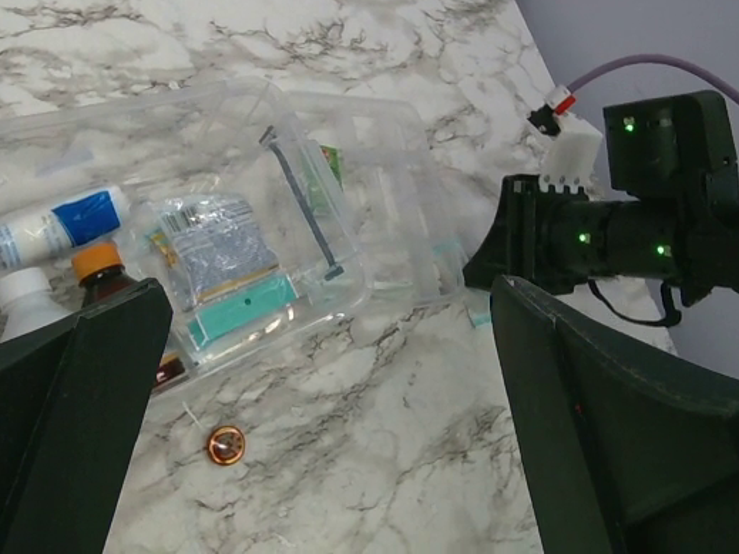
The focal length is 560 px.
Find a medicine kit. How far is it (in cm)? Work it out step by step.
Pixel: (275, 208)
Edges: (149, 95), (196, 376)
Apparent size = √((196 − 149)² + (376 − 95)²) = 285 px
True size ≈ 22.3 cm
Distance = focal length × true size / apparent size = 560 × 22.3 / 285 = 43.8 cm
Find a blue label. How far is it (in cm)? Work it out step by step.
Pixel: (88, 218)
Edges: (80, 199), (94, 238)
Apparent size = √((94 − 80)² + (238 − 199)²) = 41 px
True size ≈ 2.7 cm
Distance = focal length × true size / apparent size = 560 × 2.7 / 41 = 36.9 cm
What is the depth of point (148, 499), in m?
0.353
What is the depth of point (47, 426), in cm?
9.0
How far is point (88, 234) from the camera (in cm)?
36.4
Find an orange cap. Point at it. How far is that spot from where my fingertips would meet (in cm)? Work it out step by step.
Where the fingertips would meet: pixel (328, 289), depth ≈ 14.9 cm
Orange cap: pixel (101, 255), depth ≈ 35.8 cm
Ahead = object depth − fingertip depth = 35.8 − 14.9 = 20.9 cm
Right of the fingertips ≈ -15.6 cm
Down from the fingertips ≈ 0.5 cm
Total distance = √(ahead² + right² + down²) = √(20.9² + (-15.6)² + 0.5²) = 26.1 cm
